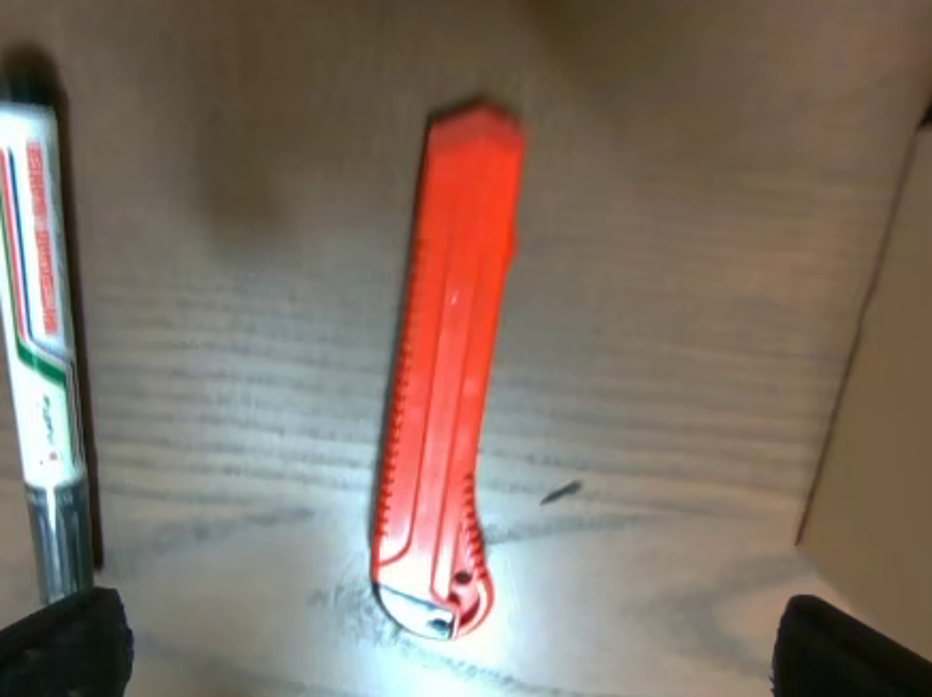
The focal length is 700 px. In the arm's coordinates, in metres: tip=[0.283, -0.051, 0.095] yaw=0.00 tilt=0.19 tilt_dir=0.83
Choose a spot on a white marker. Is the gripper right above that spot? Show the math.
White marker: at (37, 395)
Spot straight below the gripper: (394, 401)
Offset right in the image ≈ -0.089 m
Offset up in the image ≈ 0.006 m
Image right, in the arm's axes = (cos(yaw), sin(yaw)) = (cos(0.00), sin(0.00)) = (1.000, 0.000)
Image up, in the arm's axes = (-sin(yaw), cos(yaw)) = (0.000, 1.000)
Move = offset right × image right + offset up × image up = -0.089 × (1.000, 0.000) + 0.006 × (0.000, 1.000) = (-0.089, 0.006) m
Target = tip + move = (0.283, -0.051) + (-0.089, 0.006) = (0.194, -0.045) m
Distance to move = √((-0.089)² + 0.006²) = 0.089 m
Lined up (within 0.02 m)? 0.089 ≥ 0.02, so no
